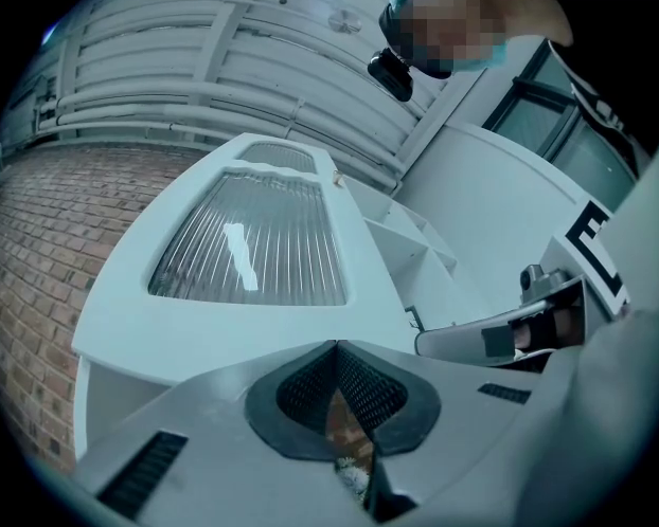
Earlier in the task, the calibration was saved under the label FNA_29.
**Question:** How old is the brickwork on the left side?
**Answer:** I can't tell the age of the brickwork from the photo.

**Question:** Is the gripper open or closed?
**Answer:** It looks closed.

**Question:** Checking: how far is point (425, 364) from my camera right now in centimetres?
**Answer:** 6.2 cm

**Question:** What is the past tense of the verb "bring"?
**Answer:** The past tense of "bring" is "brought".

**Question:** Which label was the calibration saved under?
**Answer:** FNA_29

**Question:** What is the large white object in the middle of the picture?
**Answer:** It is a white cabinet with a ribbed clear panel in its door.

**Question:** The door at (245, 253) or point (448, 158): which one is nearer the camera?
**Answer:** The door at (245, 253)

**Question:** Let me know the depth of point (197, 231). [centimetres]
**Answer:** 14.3 cm

